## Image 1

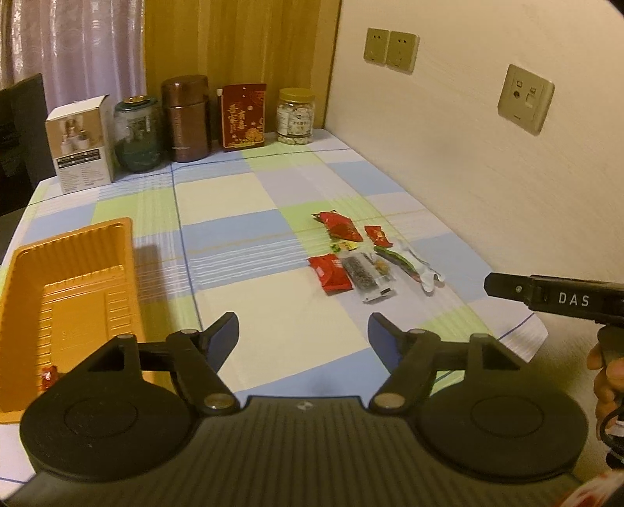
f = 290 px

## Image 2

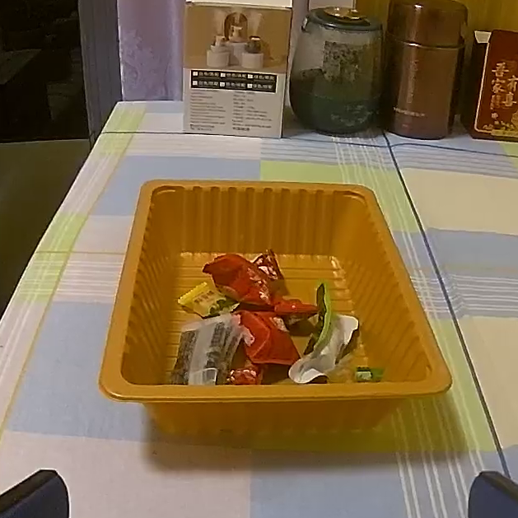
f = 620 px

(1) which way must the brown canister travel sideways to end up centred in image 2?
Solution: left
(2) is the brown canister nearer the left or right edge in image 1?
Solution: left
